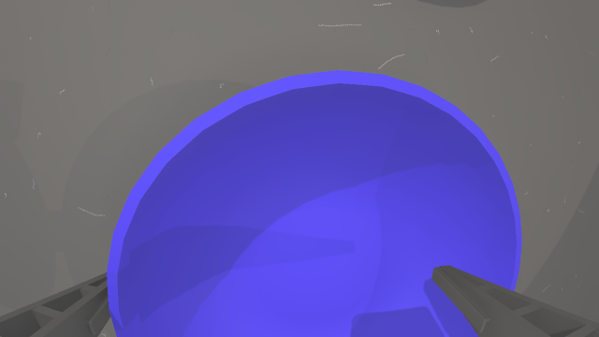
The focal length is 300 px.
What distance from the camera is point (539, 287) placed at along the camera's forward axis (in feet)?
0.446

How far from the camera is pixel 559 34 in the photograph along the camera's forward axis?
0.409 feet

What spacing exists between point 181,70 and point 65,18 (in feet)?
0.208

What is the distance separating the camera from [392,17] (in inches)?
4.18

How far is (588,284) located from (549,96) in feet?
0.578

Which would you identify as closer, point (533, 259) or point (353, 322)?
point (353, 322)

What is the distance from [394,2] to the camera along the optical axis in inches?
4.16

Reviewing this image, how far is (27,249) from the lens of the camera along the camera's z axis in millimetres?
89

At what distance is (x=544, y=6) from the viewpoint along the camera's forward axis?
4.78 inches

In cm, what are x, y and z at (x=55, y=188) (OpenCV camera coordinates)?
(-9.8, 0.8, 9.0)

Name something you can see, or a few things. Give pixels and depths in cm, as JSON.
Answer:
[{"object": "bowl", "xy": [314, 216], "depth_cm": 10.3}]

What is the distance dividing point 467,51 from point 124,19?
14.6 cm

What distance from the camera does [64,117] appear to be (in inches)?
3.50

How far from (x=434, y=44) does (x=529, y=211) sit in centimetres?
10.4

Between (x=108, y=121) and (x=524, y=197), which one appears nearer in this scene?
(x=108, y=121)

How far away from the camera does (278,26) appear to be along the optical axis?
0.100 meters

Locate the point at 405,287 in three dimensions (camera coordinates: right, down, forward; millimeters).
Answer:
(44, 49, 109)

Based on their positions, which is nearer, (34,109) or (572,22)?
(34,109)
